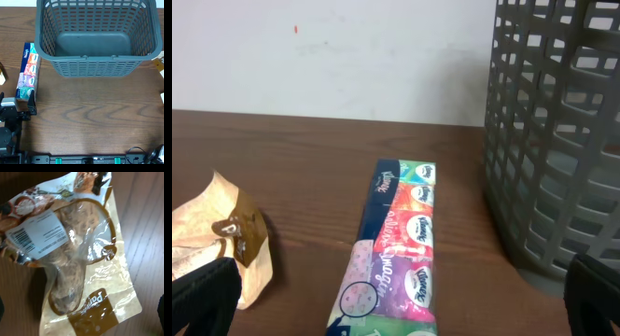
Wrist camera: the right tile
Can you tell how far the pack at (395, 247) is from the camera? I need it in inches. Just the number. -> 9.7
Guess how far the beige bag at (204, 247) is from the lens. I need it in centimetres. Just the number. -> 26.8
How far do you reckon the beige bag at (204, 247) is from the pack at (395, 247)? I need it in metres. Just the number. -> 0.176
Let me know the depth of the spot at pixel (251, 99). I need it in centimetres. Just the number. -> 61.6
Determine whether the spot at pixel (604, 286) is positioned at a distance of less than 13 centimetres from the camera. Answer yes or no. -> yes
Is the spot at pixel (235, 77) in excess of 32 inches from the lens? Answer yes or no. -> no
